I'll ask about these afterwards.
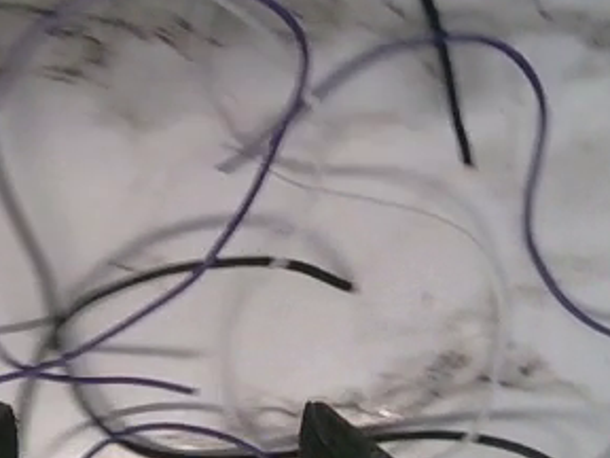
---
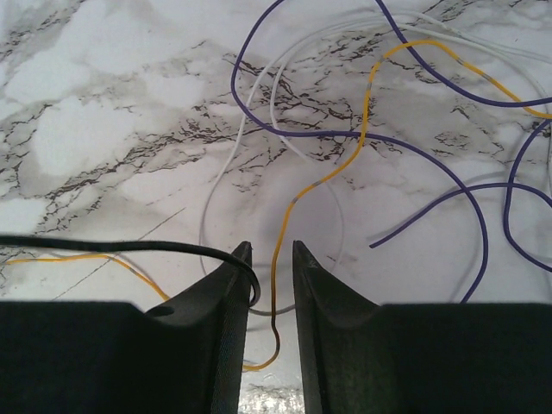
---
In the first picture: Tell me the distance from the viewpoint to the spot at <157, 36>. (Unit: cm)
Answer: Looks like 19.5 cm.
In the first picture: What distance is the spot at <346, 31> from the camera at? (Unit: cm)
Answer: Its depth is about 20.1 cm.
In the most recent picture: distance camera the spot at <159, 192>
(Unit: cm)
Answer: Close to 17.5 cm.
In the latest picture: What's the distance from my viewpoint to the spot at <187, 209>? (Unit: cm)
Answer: I'd say 17.3 cm.
